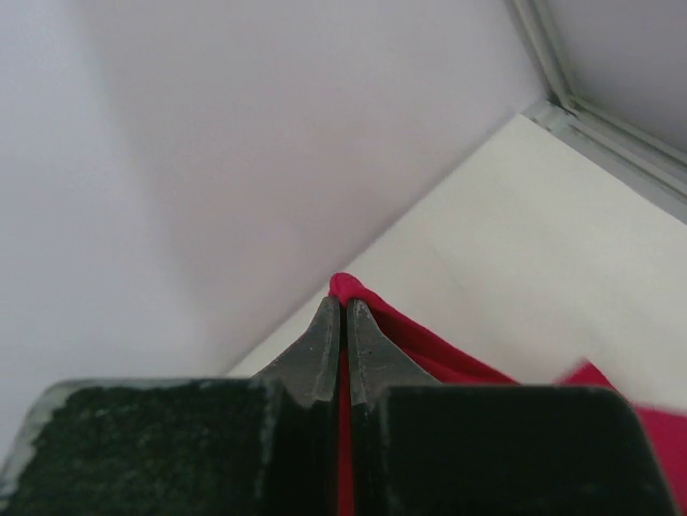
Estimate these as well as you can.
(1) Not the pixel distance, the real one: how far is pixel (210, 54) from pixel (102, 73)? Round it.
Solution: 11 cm
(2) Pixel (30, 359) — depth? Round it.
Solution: 62 cm
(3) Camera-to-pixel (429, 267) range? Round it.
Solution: 60 cm
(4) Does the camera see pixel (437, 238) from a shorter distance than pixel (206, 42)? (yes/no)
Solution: no
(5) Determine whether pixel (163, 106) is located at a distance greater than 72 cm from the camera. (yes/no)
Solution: no
